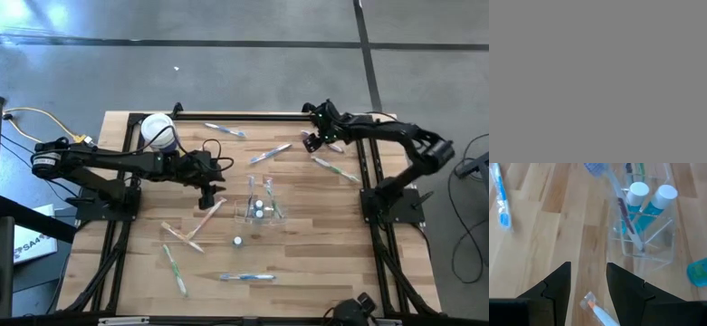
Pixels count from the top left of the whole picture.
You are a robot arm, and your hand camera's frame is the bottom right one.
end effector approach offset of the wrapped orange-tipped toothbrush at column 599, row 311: 6.7 centimeters
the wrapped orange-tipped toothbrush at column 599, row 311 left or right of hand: right
